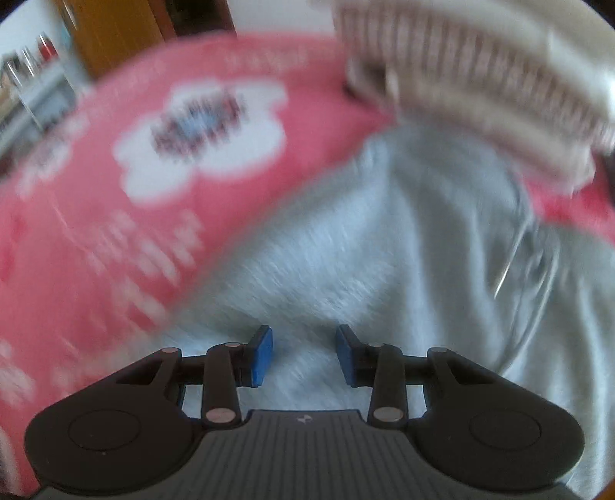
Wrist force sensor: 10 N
Prompt: Distance from camera: which is greater, the drawstring at [511, 254] or point [83, 219]?
Response: point [83, 219]

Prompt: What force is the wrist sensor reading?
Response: The wrist force sensor reads 10 N.

Prompt: Let me check the distance from point [256, 447] to the drawstring at [511, 254]. In inches, please. Number only.
Response: 7.5

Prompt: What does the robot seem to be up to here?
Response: It seems to be handling a piece of grey cloth, perhaps to fold or straighten it.

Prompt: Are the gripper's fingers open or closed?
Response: Open

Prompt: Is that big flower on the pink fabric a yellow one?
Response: No, the big flower has white petals.

